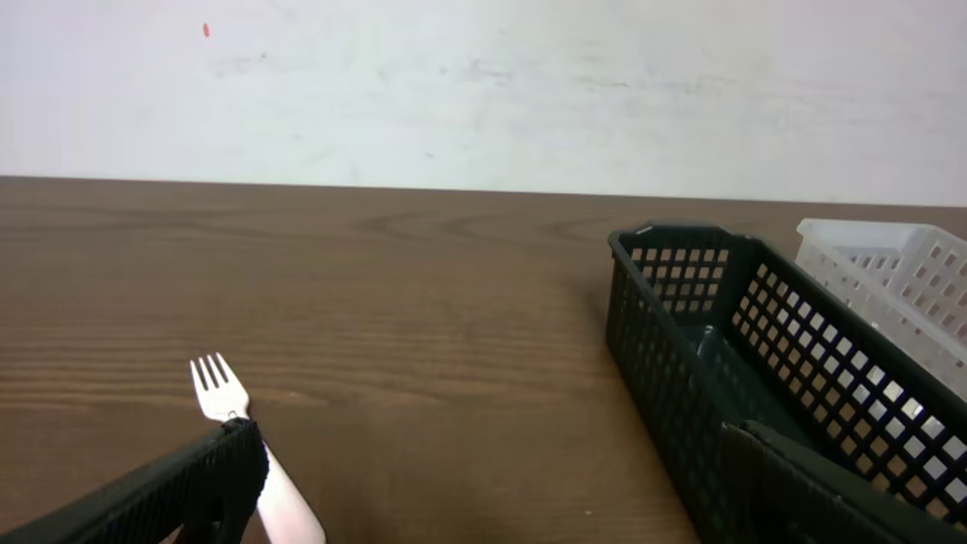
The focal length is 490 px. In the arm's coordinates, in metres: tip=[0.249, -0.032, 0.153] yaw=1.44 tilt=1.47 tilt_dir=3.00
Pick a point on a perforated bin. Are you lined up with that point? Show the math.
Perforated bin: at (741, 346)
Where the gripper would land if lowered straight down: below the image
Error right in the image ≈ 0.213 m
Error up in the image ≈ 0.231 m
Image right, in the arm's axes = (cos(yaw), sin(yaw)) = (cos(1.44), sin(1.44)) = (0.130, 0.991)
Image up, in the arm's axes = (-sin(yaw), cos(yaw)) = (-0.991, 0.130)
Move = error right · image right + error up · image up = 0.213 · (0.130, 0.991) + 0.231 · (-0.991, 0.130) = (-0.201, 0.241) m
Target = tip + move = (0.249, -0.032) + (-0.201, 0.241) = (0.048, 0.209) m
Length of the move = √((-0.201)² + 0.241²) = 0.314 m
Lined up (within 0.02 m)? 0.314 ≥ 0.02, so no
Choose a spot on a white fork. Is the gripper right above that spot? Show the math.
White fork: at (290, 522)
Where the gripper would land if lowered straight down: below the image
Error right in the image ≈ -0.082 m
Error up in the image ≈ 0.077 m
Image right, in the arm's axes = (cos(yaw), sin(yaw)) = (cos(1.44), sin(1.44)) = (0.130, 0.991)
Image up, in the arm's axes = (-sin(yaw), cos(yaw)) = (-0.991, 0.130)
Move = error right · image right + error up · image up = -0.082 · (0.130, 0.991) + 0.077 · (-0.991, 0.130) = (-0.087, -0.071) m
Target = tip + move = (0.249, -0.032) + (-0.087, -0.071) = (0.162, -0.103) m
Length of the move = √((-0.087)² + (-0.071)²) = 0.112 m
Lined up (within 0.02 m)? 0.112 ≥ 0.02, so no
